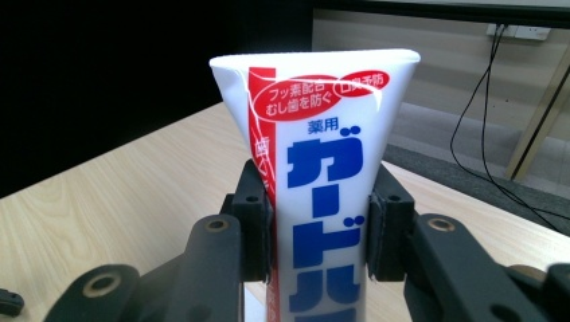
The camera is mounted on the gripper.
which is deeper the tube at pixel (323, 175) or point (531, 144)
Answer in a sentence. Point (531, 144), it's more distant.
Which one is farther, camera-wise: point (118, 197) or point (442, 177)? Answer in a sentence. Point (442, 177) lies farther out.
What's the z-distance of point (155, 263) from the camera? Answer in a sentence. Point (155, 263) sits about 11.9 inches away.
